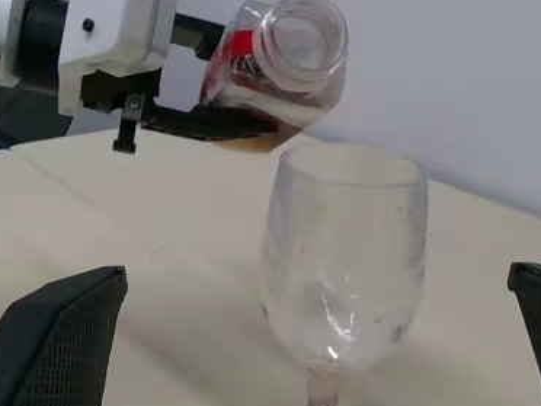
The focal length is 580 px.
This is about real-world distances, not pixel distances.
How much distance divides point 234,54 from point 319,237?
9.3cm

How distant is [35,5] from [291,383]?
254 millimetres

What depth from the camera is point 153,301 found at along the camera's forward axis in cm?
41.8

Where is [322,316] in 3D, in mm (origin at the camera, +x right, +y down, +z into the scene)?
(20, 45, 222)

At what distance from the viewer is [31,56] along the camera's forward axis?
269mm

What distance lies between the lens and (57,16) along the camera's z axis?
268mm

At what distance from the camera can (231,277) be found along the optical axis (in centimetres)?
46.0

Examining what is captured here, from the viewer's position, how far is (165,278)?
449mm

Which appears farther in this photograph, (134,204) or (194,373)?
(134,204)

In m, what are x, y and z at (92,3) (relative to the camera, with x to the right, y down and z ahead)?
(-0.074, -0.083, 0.237)

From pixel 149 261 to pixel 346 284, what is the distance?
28.6 centimetres

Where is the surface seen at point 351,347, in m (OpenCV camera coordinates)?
(0.032, 0.057, 0.223)

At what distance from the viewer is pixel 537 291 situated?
94 mm

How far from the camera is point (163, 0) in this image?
0.237 metres

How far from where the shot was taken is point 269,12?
0.801 feet

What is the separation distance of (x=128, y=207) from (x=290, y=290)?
366mm

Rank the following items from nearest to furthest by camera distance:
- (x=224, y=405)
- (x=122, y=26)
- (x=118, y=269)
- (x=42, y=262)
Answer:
1. (x=118, y=269)
2. (x=122, y=26)
3. (x=224, y=405)
4. (x=42, y=262)

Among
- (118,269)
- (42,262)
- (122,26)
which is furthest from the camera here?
(42,262)

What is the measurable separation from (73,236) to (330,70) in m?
0.329

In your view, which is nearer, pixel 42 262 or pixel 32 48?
pixel 32 48

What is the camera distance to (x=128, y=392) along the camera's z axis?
1.092ft

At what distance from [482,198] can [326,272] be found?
50.2cm
